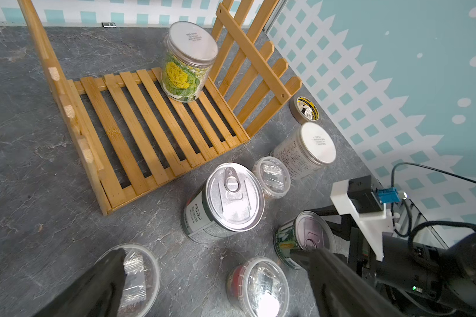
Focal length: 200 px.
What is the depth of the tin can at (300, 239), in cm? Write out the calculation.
Actual size ≈ 9.6 cm
Edge pixels: (277, 253), (328, 225)
Size in pixels = sqrt((328 - 277)^2 + (253 - 225)^2) = 58 px
Distance from the camera = focal length * actual size / size in pixels = 200 * 9.6 / 58 = 33.1 cm
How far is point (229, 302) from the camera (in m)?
0.279
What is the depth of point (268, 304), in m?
0.239
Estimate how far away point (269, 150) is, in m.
0.448
